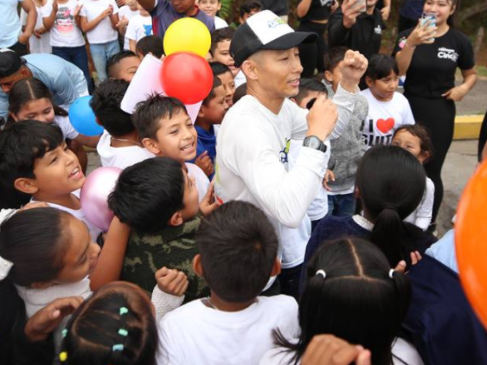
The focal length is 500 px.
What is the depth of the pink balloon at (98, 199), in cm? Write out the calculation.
Opposite edges: (110, 166), (98, 231)
True size ~ 31.5 cm
Apparent size = sqrt((110 - 98)**2 + (231 - 166)**2) = 66 px
Depth = focal length * true size / apparent size = 500 * 31.5 / 66 = 238.6 cm
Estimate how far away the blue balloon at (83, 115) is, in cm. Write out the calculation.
Opposite edges: (80, 96), (94, 136)
True size ~ 30.1 cm
Apparent size = sqrt((94 - 80)**2 + (136 - 96)**2) = 42 px
Depth = focal length * true size / apparent size = 500 * 30.1 / 42 = 358.3 cm
